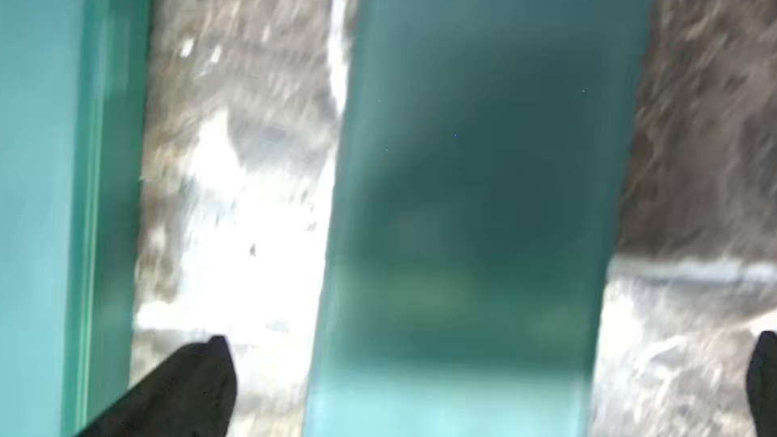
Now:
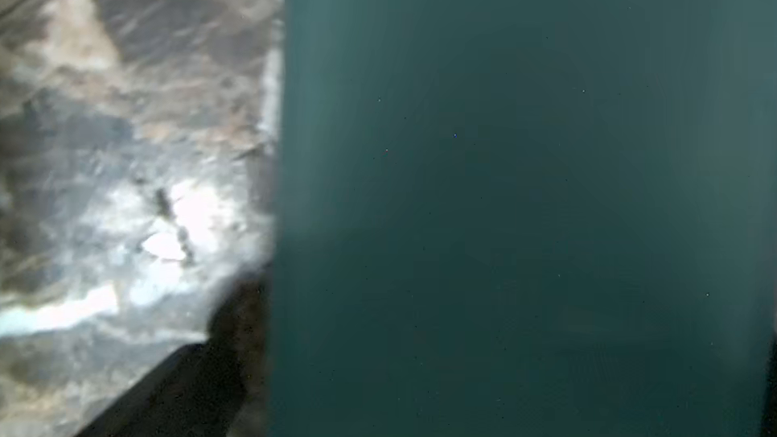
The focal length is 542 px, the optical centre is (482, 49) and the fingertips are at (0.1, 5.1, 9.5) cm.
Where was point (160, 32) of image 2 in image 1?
[263, 150]
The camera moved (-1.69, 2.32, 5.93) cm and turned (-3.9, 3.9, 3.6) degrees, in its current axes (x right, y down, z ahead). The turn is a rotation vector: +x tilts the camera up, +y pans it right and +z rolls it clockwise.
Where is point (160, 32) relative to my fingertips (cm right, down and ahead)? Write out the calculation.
Match in image 1: (263, 150)
Lens distortion: small, but non-square pixels can throw off triangulation
Estimated depth ≈ 9.0 cm
Right of the camera = (x − centre x) × depth / focal length = (160 − 482) × 9.0 / 542 = -5.3 cm
Down from the camera = (y − centre y) × depth / focal length = (32 − 49) × 9.0 / 542 = -0.3 cm
Offset = (right, down, depth) − fingertips = (-5.3, -0.3, 9.0) − (0.1, 5.1, 9.5) = (-5.4, -5.4, -0.5) cm
Between the fingers? no
